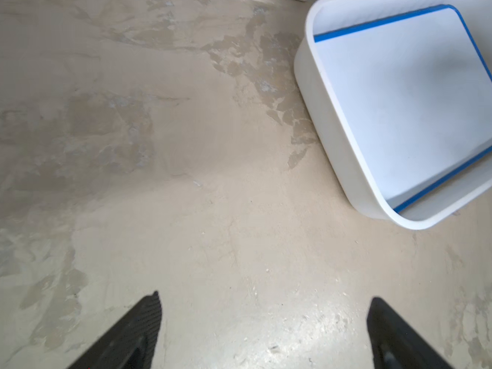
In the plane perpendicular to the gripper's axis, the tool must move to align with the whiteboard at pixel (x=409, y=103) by 19.4 centimetres right and 1.1 centimetres up.
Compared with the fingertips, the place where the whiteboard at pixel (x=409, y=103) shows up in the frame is higher.
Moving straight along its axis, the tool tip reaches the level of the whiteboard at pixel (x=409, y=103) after 27.2 centimetres.
